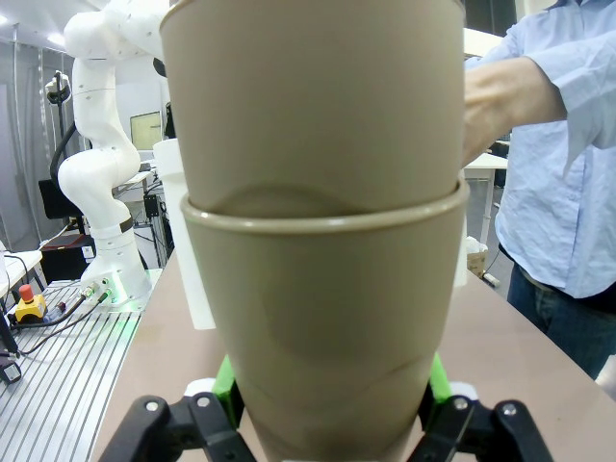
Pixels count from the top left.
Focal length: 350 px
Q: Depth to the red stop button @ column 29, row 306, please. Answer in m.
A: 0.68
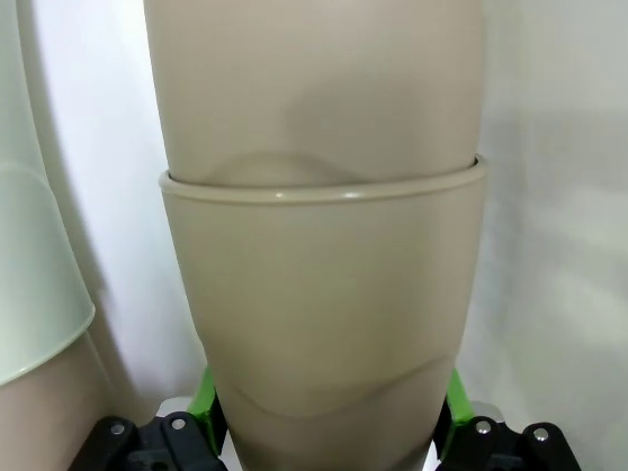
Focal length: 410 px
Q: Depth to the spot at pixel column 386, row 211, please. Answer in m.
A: 0.06
